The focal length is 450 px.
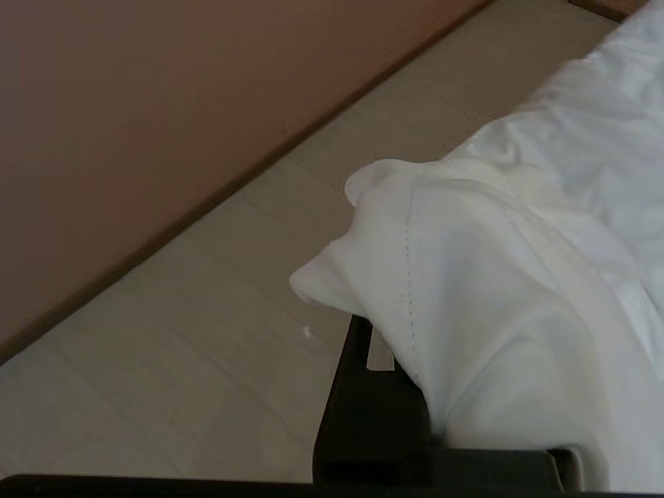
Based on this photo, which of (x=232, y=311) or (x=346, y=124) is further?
(x=346, y=124)

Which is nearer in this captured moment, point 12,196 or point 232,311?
point 12,196

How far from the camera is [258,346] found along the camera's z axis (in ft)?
3.46

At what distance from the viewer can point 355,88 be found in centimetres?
152.4

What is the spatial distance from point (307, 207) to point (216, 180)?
0.26 m

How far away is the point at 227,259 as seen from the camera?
119.5 centimetres

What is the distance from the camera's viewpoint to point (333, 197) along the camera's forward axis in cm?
131.5

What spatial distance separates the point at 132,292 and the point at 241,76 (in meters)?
0.58

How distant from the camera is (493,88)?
5.394ft

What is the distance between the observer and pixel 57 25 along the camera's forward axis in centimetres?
74.6

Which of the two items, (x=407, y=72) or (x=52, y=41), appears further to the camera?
(x=407, y=72)

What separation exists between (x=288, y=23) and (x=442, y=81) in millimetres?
746

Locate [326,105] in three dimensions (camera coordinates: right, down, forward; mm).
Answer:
(-13, -457, 1442)

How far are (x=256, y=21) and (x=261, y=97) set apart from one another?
19.2 centimetres

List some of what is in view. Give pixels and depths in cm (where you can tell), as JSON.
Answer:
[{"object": "duvet", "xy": [485, 290]}, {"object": "floor", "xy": [207, 290], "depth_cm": 114.2}]

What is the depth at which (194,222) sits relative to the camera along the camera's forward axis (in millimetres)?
1254

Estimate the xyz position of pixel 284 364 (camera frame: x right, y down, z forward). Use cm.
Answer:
(-10.5, 26.2, 103.0)

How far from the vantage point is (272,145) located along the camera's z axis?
4.377 ft
